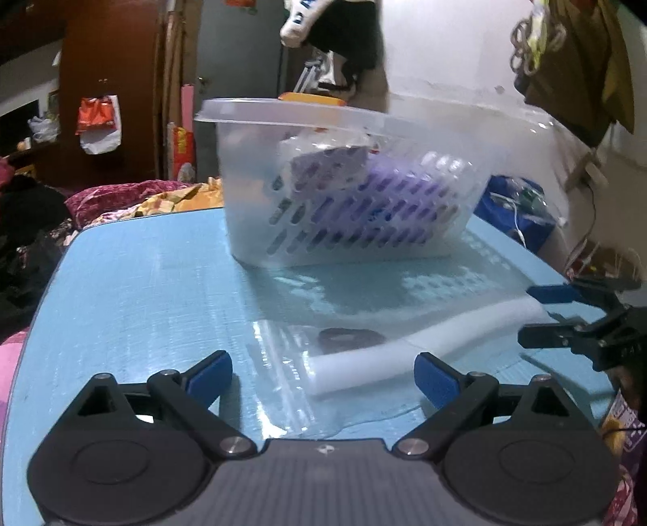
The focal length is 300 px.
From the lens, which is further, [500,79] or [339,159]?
[500,79]

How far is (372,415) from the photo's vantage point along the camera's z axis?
0.145m

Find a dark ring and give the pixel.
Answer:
(348, 339)

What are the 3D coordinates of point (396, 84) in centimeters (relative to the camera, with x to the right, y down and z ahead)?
(31.9, -88.7, 107.6)

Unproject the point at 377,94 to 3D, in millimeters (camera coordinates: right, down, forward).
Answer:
(255, -912, 1201)

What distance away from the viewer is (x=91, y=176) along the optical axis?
5.544 feet

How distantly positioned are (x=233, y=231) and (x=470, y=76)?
40.44 inches

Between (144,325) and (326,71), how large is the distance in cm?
158.4

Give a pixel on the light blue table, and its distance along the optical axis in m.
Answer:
(142, 304), 0.188 m

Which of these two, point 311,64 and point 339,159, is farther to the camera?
point 311,64

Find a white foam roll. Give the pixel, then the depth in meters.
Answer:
[425, 344], 0.191 meters

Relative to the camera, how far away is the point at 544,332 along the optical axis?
0.563 ft

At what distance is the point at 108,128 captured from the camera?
5.019 feet

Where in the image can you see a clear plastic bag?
(283,393)

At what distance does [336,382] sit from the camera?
157 mm

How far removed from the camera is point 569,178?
54.0 cm

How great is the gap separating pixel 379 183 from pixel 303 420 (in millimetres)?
176

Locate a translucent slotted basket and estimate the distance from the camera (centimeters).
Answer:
(344, 211), 23.0 centimeters

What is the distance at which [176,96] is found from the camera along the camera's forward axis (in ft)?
6.333

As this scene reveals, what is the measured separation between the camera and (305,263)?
0.828 ft

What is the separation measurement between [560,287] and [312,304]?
246mm

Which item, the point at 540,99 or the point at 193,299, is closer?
the point at 193,299
